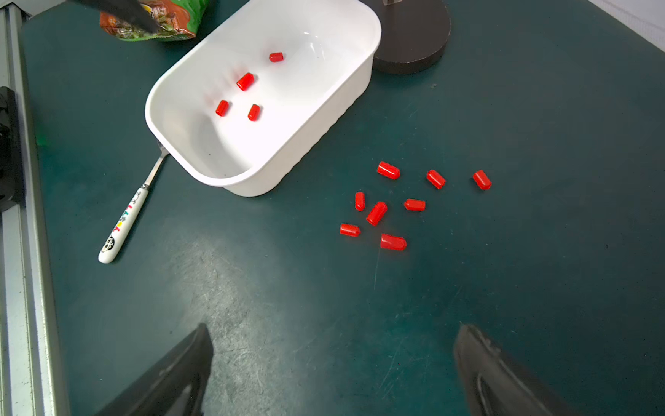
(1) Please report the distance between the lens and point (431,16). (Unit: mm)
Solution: 335
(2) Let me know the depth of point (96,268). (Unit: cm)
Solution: 28.2
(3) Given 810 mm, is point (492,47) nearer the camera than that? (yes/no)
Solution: yes
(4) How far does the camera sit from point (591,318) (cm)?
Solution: 23.2
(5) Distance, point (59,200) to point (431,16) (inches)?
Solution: 20.7
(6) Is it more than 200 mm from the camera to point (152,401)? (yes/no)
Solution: no
